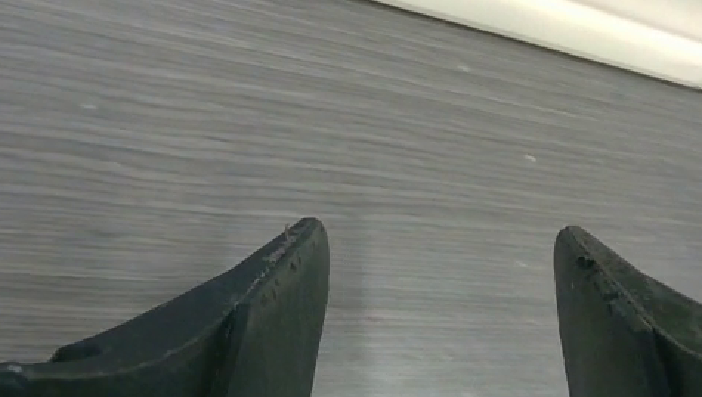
The point at (531, 81) has a depth from the camera of 311 millimetres.
The depth of the point at (387, 87) is 280 millimetres.
The camera depth at the point at (659, 86) is 345 millimetres.
Comparing the point at (314, 281) and the point at (237, 238), the smaller distance from the camera belongs to the point at (314, 281).
The distance between the camera and the point at (80, 217) comes out to 226 millimetres.
The point at (141, 179) lies at roughly 235 millimetres from the camera.
The distance separating the point at (387, 87) and the point at (314, 281) is roughly 161 millimetres.
